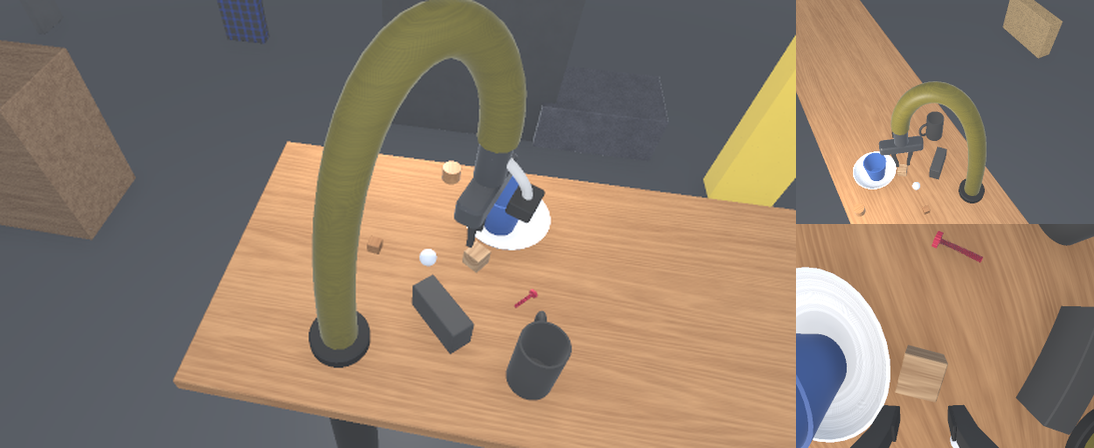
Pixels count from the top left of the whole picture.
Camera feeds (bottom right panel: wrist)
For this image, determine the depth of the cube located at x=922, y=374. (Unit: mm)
Close to 140 millimetres.
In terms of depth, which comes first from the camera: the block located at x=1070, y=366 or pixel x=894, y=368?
The block located at x=1070, y=366 is in front.
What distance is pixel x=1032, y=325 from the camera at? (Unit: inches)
Maybe 7.0 inches.
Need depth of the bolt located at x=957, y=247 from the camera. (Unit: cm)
15.2 centimetres or so.
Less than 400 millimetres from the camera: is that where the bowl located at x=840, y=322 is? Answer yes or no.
yes
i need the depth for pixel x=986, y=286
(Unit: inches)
Roughly 6.6 inches from the viewpoint.
